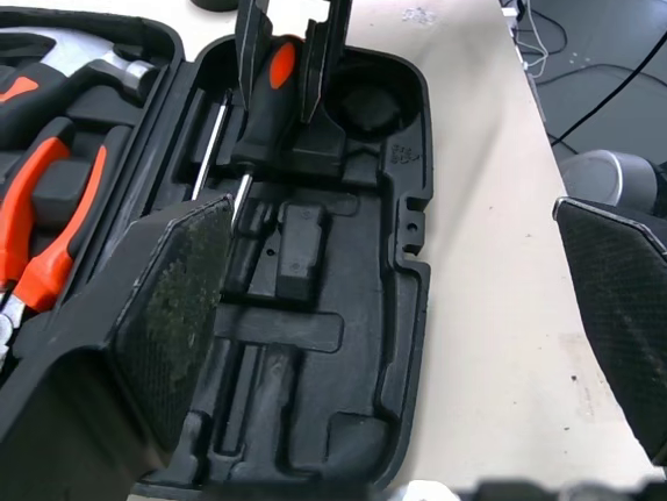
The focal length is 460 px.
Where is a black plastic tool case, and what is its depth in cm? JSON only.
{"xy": [306, 395], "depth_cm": 20.5}
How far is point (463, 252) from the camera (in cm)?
26.3
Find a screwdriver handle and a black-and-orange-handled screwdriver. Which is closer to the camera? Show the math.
Screwdriver handle: at (42, 281), depth ~ 20.0 cm
Black-and-orange-handled screwdriver: at (274, 98), depth ~ 24.1 cm
Comparison: 20.0 < 24.1
Closer: screwdriver handle
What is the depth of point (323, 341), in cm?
21.8
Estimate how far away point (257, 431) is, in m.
0.194
